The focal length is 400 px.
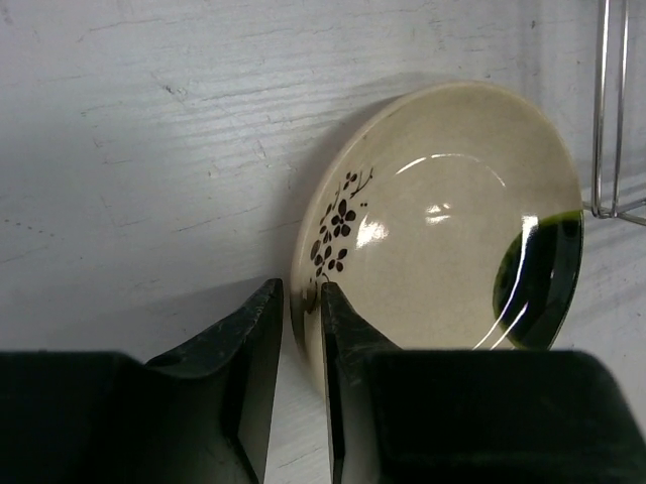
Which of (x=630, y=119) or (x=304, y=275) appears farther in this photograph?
(x=630, y=119)

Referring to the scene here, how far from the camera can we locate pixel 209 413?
63 mm

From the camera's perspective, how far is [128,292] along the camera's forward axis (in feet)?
0.430

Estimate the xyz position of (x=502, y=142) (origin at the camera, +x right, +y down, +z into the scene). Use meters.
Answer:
(0.082, -0.045, 0.172)

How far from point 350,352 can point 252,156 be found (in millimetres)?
84

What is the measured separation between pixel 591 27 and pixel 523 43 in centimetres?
4.7

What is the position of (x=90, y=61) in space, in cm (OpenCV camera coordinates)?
(-6.6, -5.4, 11.5)

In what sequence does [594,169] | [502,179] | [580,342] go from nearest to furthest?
[502,179] → [594,169] → [580,342]

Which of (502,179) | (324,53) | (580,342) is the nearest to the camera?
(324,53)

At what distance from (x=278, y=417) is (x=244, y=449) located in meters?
0.075

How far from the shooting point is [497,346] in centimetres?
20.1

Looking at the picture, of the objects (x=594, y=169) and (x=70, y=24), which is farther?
(x=594, y=169)

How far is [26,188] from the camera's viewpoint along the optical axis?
0.375 feet

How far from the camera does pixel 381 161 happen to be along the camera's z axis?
6.06 inches

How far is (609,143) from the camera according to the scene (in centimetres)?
21.3

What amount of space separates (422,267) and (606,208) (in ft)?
0.426

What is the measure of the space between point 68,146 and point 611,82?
0.250 meters

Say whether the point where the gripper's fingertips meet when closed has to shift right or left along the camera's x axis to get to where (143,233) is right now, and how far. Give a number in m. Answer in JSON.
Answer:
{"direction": "left", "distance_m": 0.051}

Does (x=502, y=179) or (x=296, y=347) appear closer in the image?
(x=296, y=347)

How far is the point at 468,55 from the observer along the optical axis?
0.547ft

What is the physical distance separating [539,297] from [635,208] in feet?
0.325

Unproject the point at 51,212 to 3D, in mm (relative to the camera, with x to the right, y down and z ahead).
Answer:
(-79, -10, 118)

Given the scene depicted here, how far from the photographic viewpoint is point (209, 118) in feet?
0.429

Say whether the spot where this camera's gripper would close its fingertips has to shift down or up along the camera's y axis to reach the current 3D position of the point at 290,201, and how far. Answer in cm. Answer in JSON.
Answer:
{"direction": "up", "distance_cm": 3.3}

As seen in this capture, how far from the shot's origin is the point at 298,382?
164 mm

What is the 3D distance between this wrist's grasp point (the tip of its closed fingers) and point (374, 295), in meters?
0.036

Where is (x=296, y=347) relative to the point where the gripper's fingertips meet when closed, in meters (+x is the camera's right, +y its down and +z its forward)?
(-0.002, 0.024, 0.011)
